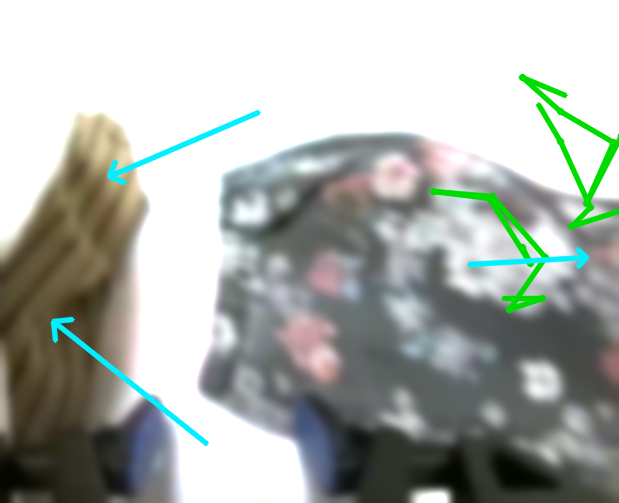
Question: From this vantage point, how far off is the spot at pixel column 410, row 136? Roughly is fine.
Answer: 22 cm

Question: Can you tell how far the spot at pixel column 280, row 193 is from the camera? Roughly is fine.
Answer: 20 cm

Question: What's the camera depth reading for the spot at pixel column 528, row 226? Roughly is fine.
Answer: 20 cm

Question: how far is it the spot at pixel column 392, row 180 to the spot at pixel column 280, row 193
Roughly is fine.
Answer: 5 cm

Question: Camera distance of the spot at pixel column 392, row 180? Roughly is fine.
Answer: 20 cm

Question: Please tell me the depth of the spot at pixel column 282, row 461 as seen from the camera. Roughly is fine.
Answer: 15 cm

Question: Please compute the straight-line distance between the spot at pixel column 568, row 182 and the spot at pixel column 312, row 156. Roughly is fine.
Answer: 14 cm

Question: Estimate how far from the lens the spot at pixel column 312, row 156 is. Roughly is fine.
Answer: 21 cm

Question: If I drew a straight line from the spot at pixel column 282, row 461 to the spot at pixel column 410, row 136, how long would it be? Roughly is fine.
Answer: 15 cm

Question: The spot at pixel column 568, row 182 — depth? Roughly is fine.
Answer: 24 cm

